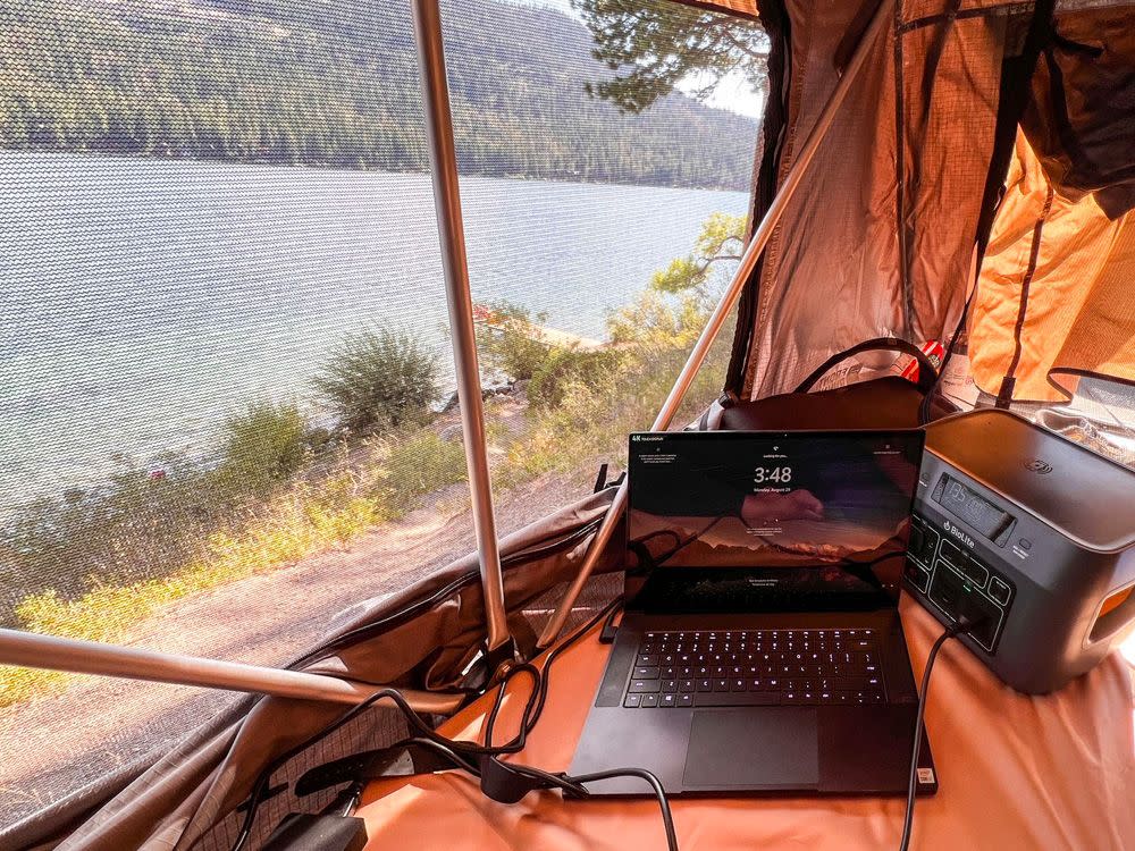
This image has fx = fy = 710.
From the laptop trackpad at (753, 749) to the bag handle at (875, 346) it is 76 centimetres.
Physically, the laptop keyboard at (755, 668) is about 27 centimetres in length.
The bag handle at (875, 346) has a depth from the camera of 122 centimetres.
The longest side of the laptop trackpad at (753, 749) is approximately 13 centimetres.
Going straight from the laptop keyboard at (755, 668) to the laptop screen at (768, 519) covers 17 centimetres.
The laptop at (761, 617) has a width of 32 centimetres.
